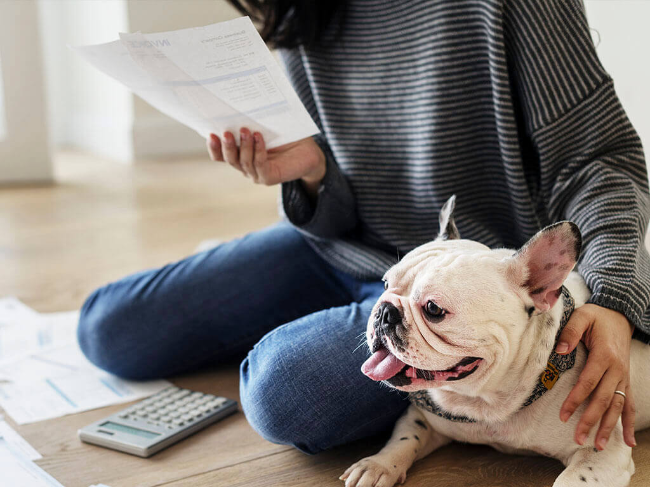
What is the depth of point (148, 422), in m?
1.28
